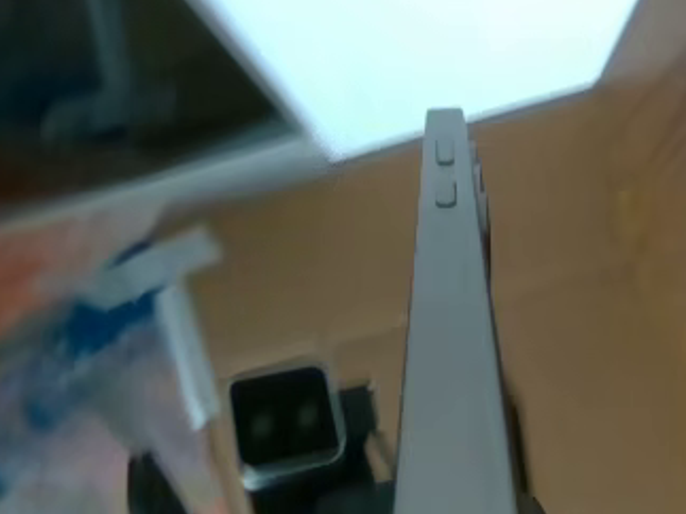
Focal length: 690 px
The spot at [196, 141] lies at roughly 37 inches from the camera.
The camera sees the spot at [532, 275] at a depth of 33 inches.
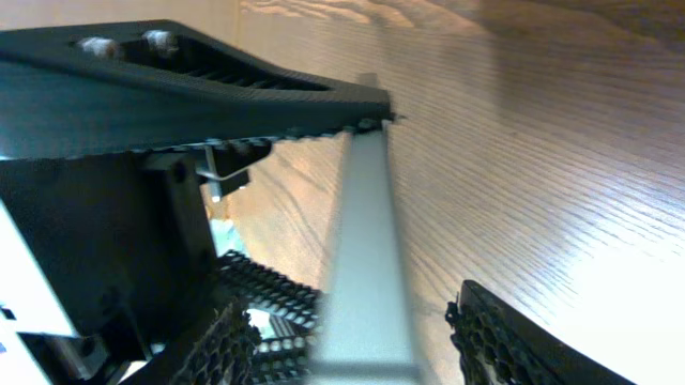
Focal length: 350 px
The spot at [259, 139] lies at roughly 3 inches from the camera.
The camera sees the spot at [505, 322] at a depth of 3 inches.
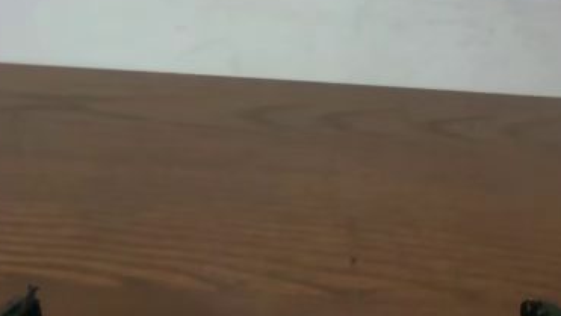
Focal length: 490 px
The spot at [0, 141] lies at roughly 18 inches from the camera.
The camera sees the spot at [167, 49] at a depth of 23 inches.
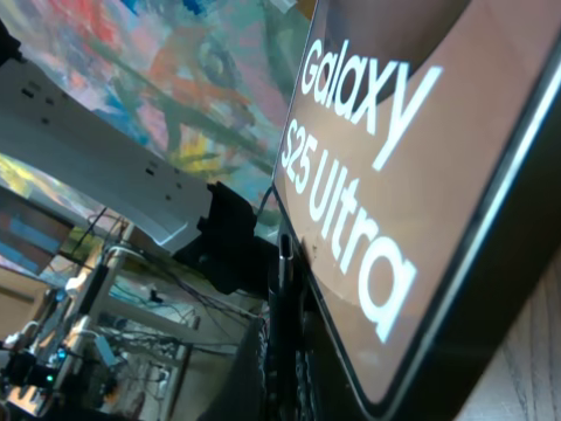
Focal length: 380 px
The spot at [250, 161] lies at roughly 47 inches from the camera.
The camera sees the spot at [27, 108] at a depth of 11 inches.
